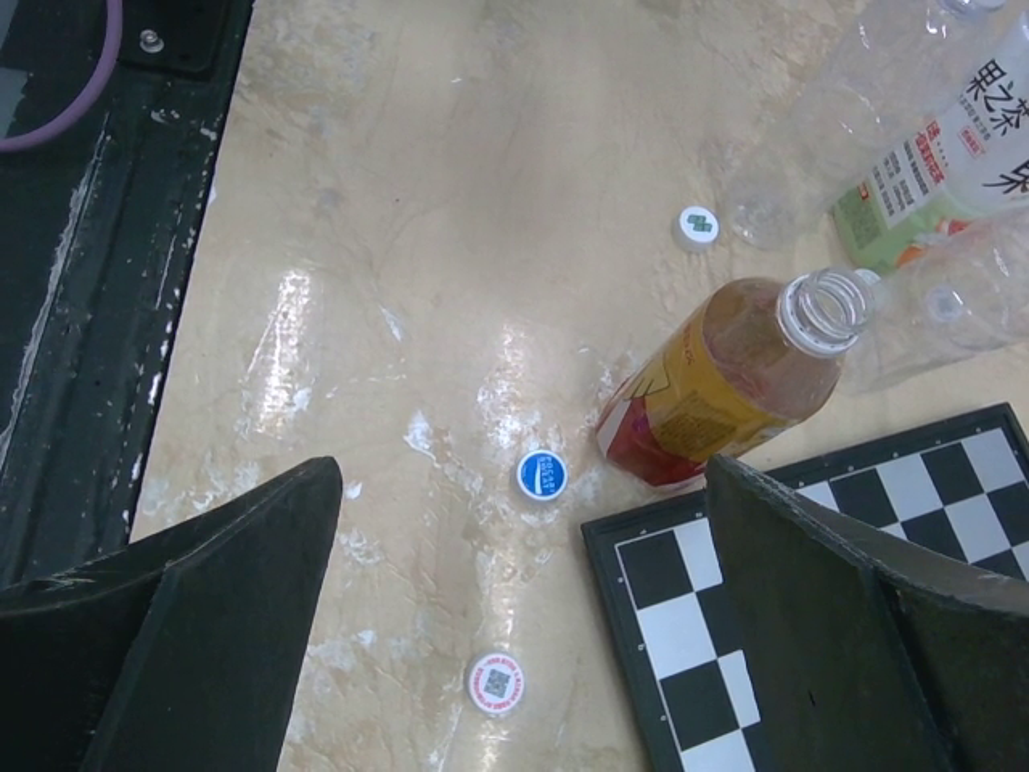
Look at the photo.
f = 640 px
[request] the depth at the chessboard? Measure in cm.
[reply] Approximately 39.4 centimeters.
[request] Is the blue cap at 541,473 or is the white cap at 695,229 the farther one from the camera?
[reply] The white cap.
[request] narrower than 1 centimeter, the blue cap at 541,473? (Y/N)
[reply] N.
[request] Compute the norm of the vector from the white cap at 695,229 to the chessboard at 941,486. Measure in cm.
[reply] Approximately 22.8 centimeters.
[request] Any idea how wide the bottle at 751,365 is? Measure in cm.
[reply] Approximately 5.9 centimeters.
